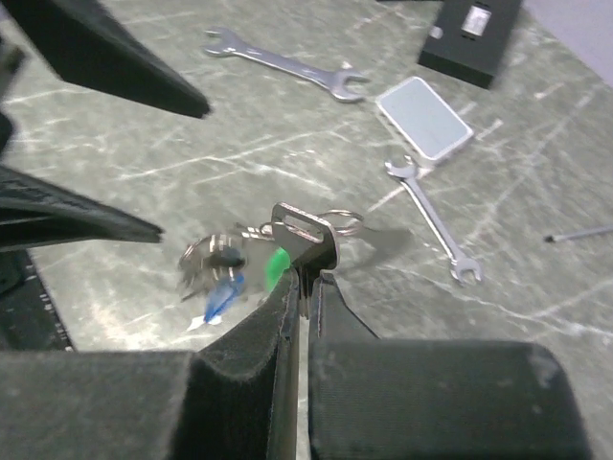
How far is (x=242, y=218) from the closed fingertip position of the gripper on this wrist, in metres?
0.330

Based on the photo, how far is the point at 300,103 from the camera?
521 millimetres

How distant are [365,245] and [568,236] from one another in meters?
0.230

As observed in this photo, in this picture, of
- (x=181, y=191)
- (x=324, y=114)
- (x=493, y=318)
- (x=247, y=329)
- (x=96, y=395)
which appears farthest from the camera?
(x=324, y=114)

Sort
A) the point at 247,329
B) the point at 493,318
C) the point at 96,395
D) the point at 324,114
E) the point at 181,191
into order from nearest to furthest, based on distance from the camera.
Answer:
the point at 96,395
the point at 247,329
the point at 493,318
the point at 181,191
the point at 324,114

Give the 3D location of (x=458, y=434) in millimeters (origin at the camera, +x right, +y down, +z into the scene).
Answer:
(11, 14, 29)

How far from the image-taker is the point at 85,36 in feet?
0.549

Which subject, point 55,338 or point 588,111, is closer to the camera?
point 55,338

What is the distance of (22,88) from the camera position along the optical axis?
537 mm

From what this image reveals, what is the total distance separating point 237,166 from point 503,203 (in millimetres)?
313

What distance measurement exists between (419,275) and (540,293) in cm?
13.2

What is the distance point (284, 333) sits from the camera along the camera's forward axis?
0.293 ft

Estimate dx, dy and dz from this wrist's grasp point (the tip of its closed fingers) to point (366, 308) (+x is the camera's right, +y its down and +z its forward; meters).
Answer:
(0.061, 0.063, 0.283)

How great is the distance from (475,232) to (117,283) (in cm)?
39.3

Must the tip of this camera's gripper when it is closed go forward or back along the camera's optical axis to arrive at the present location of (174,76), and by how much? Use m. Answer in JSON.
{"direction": "forward", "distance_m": 0.033}

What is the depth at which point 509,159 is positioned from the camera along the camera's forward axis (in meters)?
0.488

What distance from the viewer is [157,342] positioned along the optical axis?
0.427 meters

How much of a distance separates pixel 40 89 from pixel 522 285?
0.623m

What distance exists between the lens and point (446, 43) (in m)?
0.519

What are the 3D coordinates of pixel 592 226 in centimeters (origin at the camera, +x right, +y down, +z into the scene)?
(32.8, -0.4, 45.6)

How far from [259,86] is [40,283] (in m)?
0.334

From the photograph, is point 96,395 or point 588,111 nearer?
point 96,395

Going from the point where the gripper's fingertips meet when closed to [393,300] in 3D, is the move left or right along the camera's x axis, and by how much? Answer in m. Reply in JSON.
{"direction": "right", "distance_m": 0.089}

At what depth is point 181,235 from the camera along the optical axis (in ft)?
1.526

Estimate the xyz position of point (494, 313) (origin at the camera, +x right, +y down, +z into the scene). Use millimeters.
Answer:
(198, 88, 426)

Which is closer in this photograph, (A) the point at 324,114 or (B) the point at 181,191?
(B) the point at 181,191

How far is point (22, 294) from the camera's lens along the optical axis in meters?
0.445
